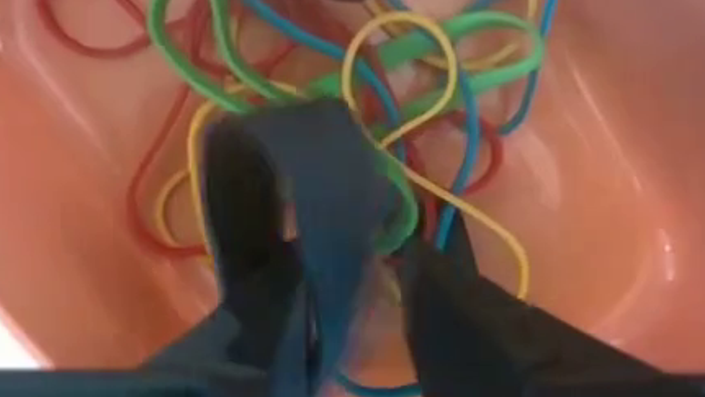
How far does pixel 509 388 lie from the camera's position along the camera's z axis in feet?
0.215

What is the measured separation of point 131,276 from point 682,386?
0.393 ft

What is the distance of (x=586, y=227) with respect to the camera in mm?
145

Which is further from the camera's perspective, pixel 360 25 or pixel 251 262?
pixel 360 25

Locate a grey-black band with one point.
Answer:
(323, 242)

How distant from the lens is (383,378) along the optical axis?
152 mm

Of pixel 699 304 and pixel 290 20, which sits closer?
pixel 290 20

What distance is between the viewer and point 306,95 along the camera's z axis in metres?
0.122

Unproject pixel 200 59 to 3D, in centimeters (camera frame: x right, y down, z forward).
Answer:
(-3.7, -3.3, 12.3)

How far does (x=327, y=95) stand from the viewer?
119 mm

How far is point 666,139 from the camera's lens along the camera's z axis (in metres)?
0.128

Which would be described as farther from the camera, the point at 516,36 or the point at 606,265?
the point at 606,265

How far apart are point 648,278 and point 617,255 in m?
0.011

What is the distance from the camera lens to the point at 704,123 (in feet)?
0.377

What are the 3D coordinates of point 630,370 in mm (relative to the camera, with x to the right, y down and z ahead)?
(30, 19, 63)

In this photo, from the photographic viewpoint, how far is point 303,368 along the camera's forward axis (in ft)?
0.275

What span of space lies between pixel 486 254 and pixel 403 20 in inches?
2.41

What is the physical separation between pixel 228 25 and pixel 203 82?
0.56 inches
